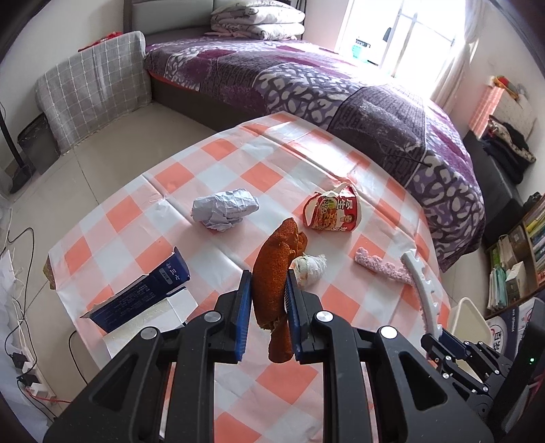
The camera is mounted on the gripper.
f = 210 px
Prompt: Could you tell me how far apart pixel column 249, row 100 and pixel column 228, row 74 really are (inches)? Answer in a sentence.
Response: Taking depth into account, pixel column 249, row 100 and pixel column 228, row 74 are 5.8 inches apart.

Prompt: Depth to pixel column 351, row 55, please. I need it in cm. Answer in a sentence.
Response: The range from the camera to pixel column 351, row 55 is 266.0 centimetres.

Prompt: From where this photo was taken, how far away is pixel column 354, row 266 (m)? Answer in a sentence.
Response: In camera coordinates, pixel column 354, row 266 has a depth of 0.299 metres.

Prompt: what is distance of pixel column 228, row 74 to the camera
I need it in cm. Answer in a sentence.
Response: The distance between the lens and pixel column 228, row 74 is 59.6 centimetres.

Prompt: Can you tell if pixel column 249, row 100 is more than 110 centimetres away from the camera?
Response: no

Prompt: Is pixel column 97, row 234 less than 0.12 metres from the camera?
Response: no

